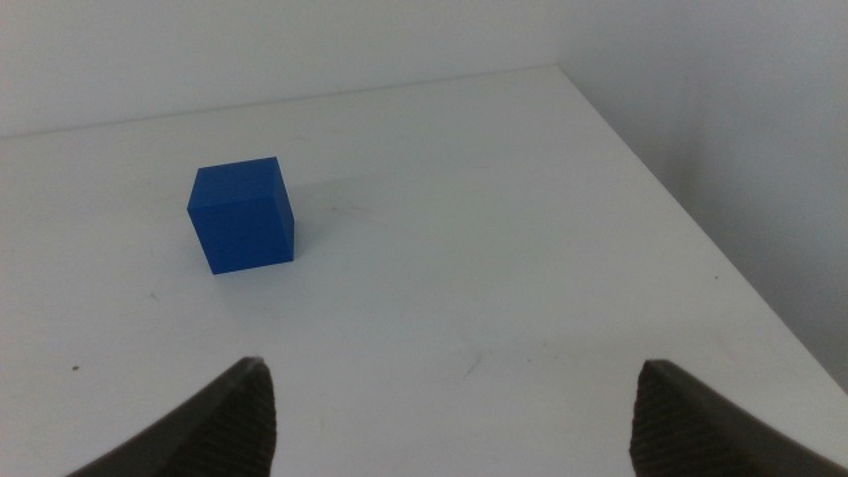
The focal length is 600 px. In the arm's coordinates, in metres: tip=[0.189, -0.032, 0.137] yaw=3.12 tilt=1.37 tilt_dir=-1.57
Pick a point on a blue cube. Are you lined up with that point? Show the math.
Blue cube: at (241, 213)
Where the gripper would land if it went straight down: below the image
Error right in the image: about -0.124 m
Error up in the image: about 0.230 m
Image right, in the arm's axes = (cos(yaw), sin(yaw)) = (cos(3.12), sin(3.12)) = (-1.000, 0.022)
Image up, in the arm's axes = (-sin(yaw), cos(yaw)) = (-0.022, -1.000)
Move = error right * image right + error up * image up = -0.124 * (-1.000, 0.022) + 0.230 * (-0.022, -1.000) = (0.119, -0.233) m
Goal = tip + move = (0.189, -0.032) + (0.119, -0.233) = (0.308, -0.265) m
Distance to move = sqrt(0.119^2 + (-0.233)^2) = 0.262 m
Lined up (within 0.02 m)? 0.262 >= 0.02, so no
